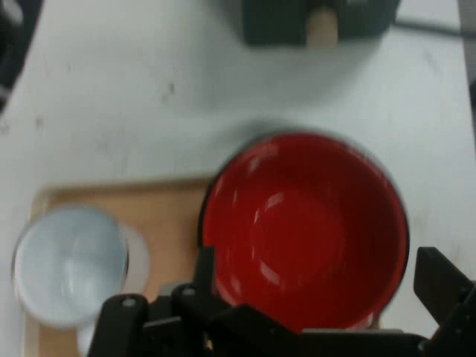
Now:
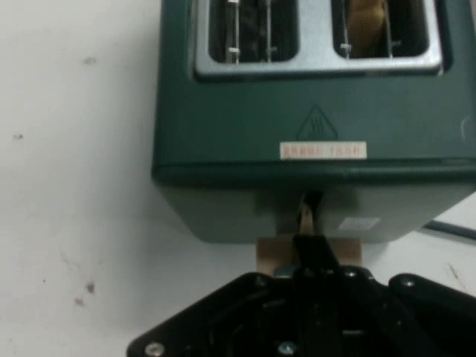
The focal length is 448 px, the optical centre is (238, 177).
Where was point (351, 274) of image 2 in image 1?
out of view
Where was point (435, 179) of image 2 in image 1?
out of view
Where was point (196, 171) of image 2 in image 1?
out of view
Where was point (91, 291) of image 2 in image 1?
[171, 92]
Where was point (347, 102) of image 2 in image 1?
out of view
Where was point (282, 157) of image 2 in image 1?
out of view
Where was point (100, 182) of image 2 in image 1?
[168, 21]
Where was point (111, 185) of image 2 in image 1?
[177, 22]
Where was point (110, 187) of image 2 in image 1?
[176, 23]
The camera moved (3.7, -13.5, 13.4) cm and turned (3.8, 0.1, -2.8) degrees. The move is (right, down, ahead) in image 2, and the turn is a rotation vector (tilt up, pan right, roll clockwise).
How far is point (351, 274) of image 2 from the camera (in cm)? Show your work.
Same point in image 1: out of view, so can't triangulate
Estimated depth ~ 13.5 cm
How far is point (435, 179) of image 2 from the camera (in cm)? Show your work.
Same point in image 1: out of view, so can't triangulate
Estimated depth ~ 16.3 cm
